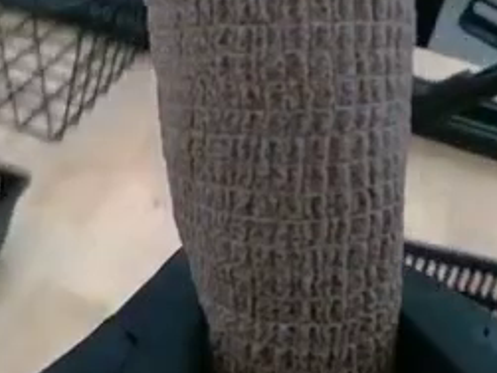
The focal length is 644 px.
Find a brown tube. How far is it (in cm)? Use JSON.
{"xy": [274, 82], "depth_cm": 6.7}
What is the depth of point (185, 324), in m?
0.074
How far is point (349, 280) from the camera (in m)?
0.072
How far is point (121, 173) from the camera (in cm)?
46.7
